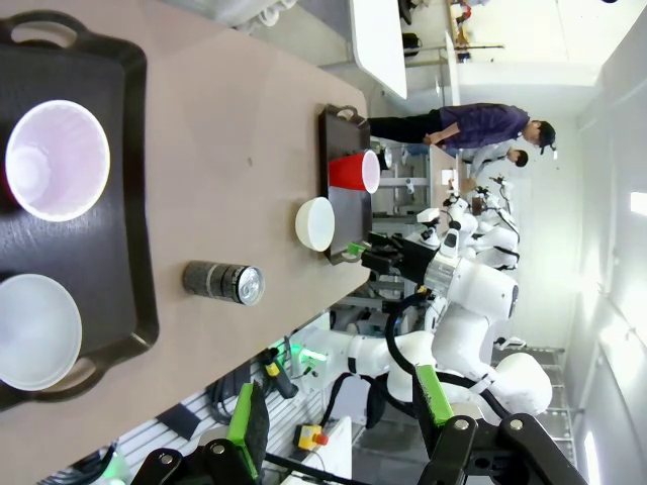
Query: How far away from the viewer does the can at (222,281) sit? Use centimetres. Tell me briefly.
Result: The can at (222,281) appears at a camera distance of 50.8 cm.
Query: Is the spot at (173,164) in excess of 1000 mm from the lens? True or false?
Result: false
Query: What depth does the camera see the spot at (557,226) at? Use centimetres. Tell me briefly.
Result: The z-distance from the camera to the spot at (557,226) is 454.2 cm.
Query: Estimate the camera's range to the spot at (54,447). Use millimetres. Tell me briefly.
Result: The depth of the spot at (54,447) is 338 mm.
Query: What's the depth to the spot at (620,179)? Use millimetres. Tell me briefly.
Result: Measured from the camera, the spot at (620,179) is 3211 mm away.
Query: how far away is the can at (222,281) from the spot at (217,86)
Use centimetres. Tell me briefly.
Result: The 3D distance between the spot at (217,86) and the can at (222,281) comes to 34.7 cm.
